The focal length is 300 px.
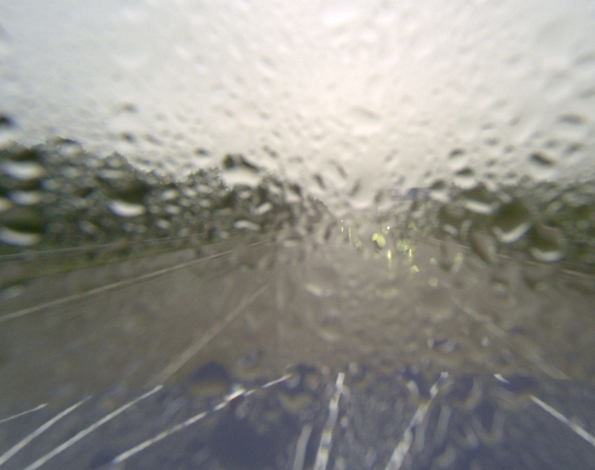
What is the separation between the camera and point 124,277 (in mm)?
10581

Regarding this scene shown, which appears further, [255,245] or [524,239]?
[255,245]

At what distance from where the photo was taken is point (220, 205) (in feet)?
115

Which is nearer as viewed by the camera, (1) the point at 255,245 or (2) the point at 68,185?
(1) the point at 255,245

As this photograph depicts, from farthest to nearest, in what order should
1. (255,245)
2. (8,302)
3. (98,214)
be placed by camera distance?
1. (98,214)
2. (255,245)
3. (8,302)

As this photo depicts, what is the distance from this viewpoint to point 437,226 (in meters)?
21.3

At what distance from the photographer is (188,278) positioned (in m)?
9.74

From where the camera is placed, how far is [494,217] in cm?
1606

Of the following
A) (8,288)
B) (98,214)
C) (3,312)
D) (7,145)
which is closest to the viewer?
(3,312)

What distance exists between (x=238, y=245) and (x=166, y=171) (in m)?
42.1

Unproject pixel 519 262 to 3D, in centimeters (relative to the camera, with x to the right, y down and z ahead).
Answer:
(716, 90, 886)

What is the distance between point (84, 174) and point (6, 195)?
13.6 m

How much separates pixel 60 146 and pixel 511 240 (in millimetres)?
53268

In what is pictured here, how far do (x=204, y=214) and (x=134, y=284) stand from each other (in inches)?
1030

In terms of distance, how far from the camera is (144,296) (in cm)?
754

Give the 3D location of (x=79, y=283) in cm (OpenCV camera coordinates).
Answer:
(-616, 134, 994)

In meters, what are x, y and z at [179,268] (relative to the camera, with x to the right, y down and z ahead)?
(-4.05, 1.17, 11.65)

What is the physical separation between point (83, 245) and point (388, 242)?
42.0 meters

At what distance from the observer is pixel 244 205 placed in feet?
124

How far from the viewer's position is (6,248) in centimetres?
3806

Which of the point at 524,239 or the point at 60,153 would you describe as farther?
the point at 60,153

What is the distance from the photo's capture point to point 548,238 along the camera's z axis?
8924 mm

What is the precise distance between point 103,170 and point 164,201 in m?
8.83
